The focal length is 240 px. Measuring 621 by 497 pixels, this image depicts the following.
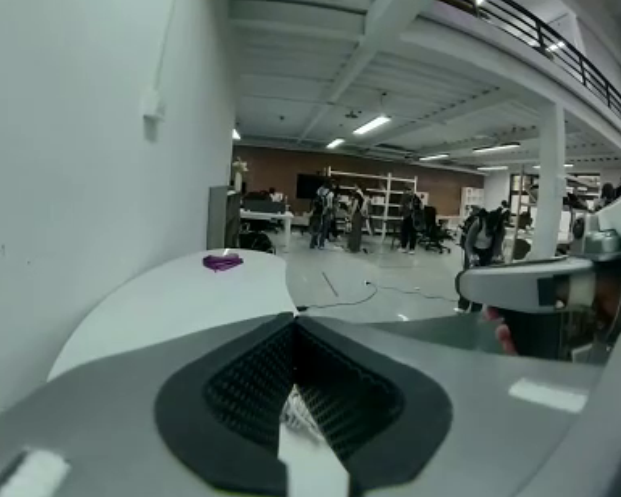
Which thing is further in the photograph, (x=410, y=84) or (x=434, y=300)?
(x=434, y=300)

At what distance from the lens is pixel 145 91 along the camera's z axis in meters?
0.578

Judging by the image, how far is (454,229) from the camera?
5.073 meters

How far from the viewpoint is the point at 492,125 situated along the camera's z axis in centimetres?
356.9

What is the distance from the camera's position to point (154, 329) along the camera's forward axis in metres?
0.511

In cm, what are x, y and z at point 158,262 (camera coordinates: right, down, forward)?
(-63.1, 7.9, 92.5)

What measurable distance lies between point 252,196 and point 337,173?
1887 mm

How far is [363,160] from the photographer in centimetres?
498.9

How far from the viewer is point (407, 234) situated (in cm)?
528.5

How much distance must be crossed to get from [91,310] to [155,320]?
0.181 metres

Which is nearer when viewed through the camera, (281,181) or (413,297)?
(413,297)

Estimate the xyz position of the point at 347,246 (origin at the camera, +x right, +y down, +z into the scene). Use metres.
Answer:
(0.818, -0.044, 5.405)

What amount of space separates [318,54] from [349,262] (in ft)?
11.623

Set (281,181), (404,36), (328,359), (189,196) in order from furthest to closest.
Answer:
(281,181), (404,36), (189,196), (328,359)

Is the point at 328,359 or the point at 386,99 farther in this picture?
the point at 386,99

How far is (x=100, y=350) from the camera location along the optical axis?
1.281ft

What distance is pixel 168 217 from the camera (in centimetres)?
98.2

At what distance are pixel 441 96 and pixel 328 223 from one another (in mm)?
3180

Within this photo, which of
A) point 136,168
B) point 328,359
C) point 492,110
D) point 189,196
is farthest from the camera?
point 492,110

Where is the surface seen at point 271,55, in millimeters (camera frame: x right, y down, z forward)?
(-419, -2193, 2208)

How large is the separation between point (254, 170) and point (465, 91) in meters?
4.123

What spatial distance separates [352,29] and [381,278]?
137.28 inches

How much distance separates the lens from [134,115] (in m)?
0.560
